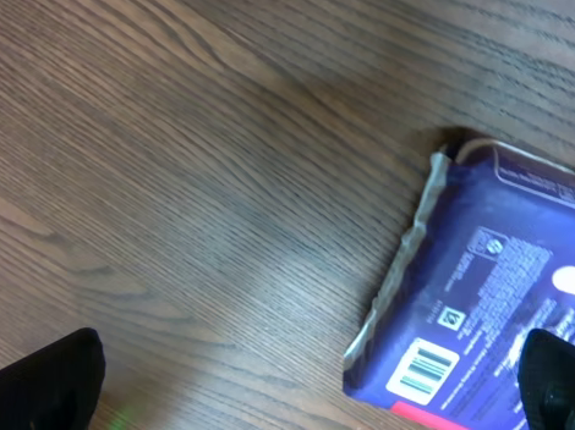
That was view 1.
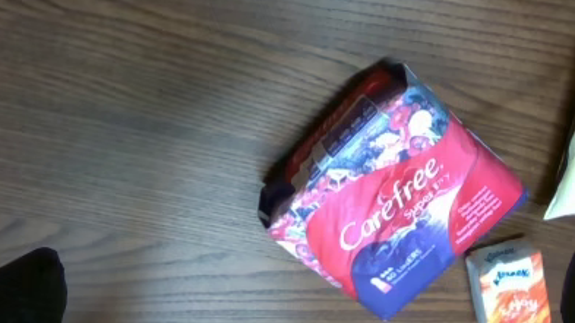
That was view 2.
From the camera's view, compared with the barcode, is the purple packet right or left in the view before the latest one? Right.
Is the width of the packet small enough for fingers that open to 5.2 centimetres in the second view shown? No.
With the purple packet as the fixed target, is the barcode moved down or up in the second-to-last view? Up.
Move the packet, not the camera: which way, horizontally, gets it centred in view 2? Left.
